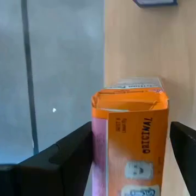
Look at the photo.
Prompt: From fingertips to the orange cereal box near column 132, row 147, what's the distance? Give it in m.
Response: Roughly 0.029 m.

